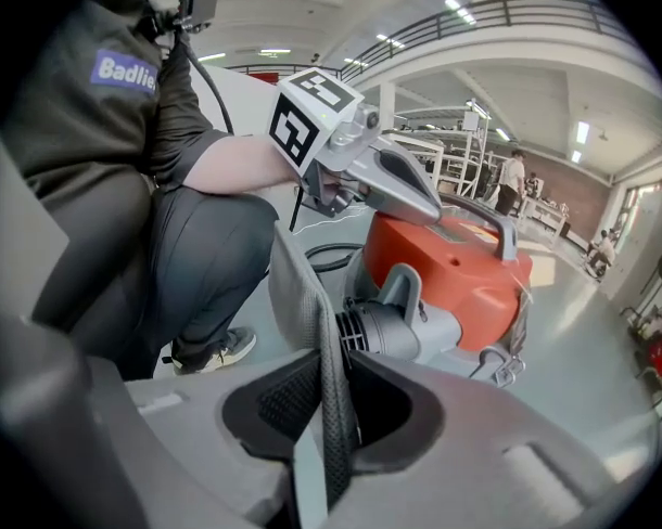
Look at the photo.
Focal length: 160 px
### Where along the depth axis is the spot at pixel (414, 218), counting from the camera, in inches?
5.9 inches

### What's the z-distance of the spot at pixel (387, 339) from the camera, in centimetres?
11.0 centimetres

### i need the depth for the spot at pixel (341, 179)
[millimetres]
152 millimetres

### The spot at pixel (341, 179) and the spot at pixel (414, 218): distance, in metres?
0.082 metres

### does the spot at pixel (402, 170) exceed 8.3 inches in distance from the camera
nope

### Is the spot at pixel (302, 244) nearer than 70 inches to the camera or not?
yep

